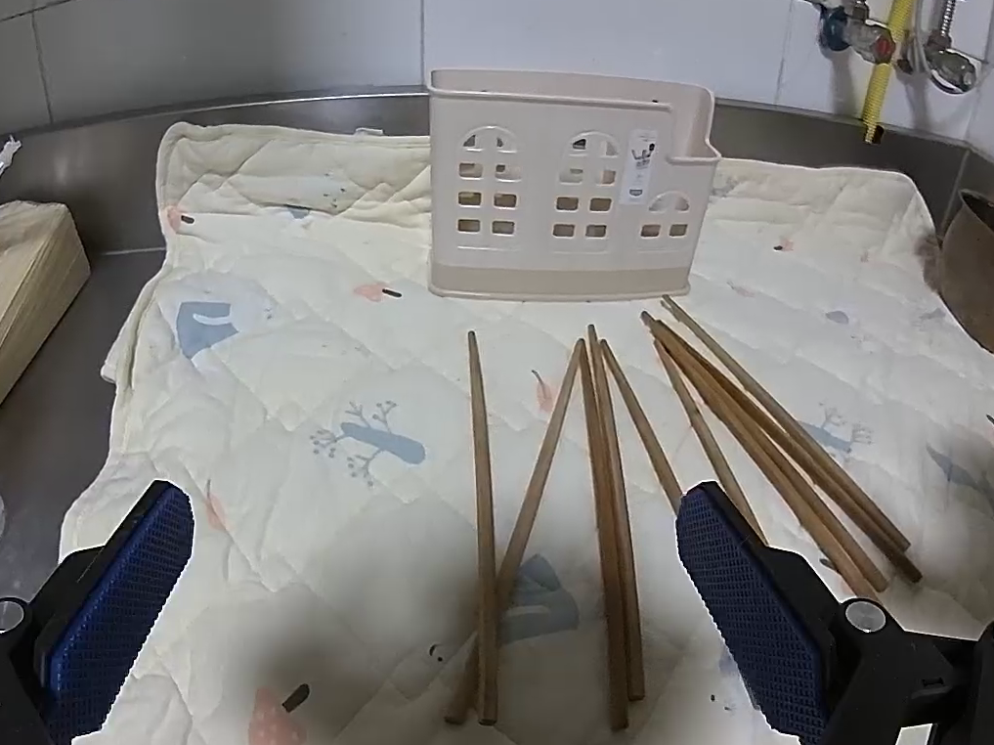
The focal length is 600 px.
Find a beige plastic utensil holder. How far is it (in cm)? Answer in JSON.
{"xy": [567, 196], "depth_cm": 36.7}
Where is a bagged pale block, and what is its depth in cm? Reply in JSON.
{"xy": [10, 284], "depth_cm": 34.8}
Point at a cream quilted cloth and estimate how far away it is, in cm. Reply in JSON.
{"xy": [313, 391], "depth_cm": 33.5}
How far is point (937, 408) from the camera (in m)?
0.31
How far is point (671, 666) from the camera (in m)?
0.20
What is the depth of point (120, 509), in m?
0.25
